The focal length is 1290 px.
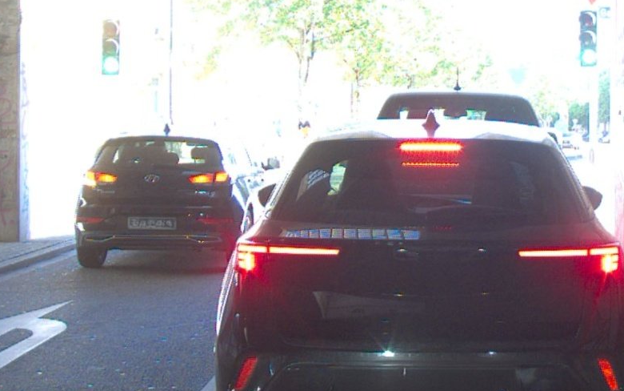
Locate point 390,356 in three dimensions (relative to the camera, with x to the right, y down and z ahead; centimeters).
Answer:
(30, 58, 494)

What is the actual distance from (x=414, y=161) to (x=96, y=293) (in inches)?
330

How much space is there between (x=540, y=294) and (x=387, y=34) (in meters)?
56.6

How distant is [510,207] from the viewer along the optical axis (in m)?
5.04

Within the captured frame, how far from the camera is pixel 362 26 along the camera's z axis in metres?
60.4

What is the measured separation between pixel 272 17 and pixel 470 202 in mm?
49863

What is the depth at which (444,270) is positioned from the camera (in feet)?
16.3

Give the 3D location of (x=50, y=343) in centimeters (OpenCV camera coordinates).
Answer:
(-179, 97, 934)

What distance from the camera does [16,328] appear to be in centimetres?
1004

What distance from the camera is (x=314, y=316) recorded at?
513 centimetres

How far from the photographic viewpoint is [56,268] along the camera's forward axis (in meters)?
14.0

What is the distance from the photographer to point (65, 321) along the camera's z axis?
406 inches

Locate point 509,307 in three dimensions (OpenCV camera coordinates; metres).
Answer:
(0.76, 0.41, 4.97)

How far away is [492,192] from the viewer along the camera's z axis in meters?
5.05

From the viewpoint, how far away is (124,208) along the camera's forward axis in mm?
13376

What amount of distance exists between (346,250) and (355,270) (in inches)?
4.1
